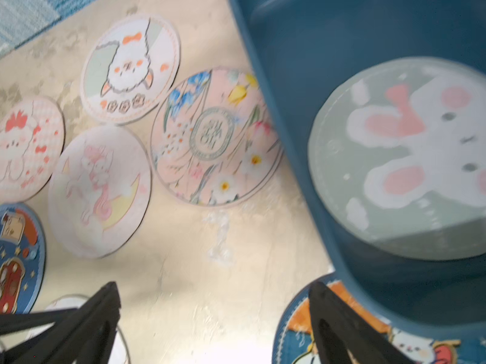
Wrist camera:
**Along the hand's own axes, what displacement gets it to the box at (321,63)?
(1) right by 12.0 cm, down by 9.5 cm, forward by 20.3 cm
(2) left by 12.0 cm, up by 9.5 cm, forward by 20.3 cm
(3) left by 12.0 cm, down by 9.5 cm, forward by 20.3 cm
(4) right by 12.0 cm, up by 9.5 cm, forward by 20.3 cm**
(4) right by 12.0 cm, up by 9.5 cm, forward by 20.3 cm

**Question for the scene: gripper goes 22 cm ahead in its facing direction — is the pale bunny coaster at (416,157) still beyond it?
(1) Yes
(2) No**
(2) No

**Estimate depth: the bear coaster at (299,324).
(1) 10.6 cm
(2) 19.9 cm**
(2) 19.9 cm

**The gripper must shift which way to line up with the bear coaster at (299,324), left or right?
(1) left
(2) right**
(2) right

